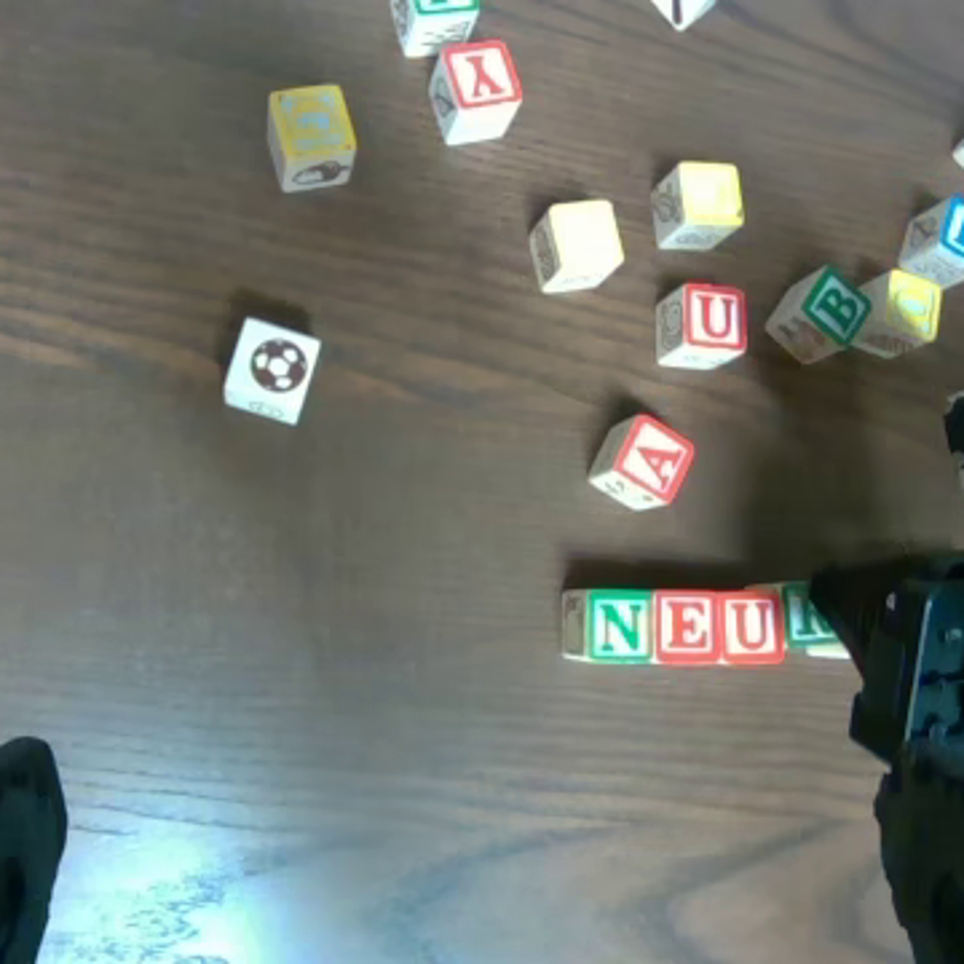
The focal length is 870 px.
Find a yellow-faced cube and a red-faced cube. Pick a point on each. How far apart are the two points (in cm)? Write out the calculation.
Yellow-faced cube: at (574, 239), depth ≈ 37.7 cm
Red-faced cube: at (700, 317), depth ≈ 38.8 cm
Gap across the image ≈ 6.6 cm
Depth gap = 38.8 − 37.7 = 1.1 cm
Total distance = √(gap across the image² + depth gap²) = √(6.6² + 1.1²) = 6.7 cm
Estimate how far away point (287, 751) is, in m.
0.348
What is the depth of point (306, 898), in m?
0.342
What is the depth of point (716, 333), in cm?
38.9
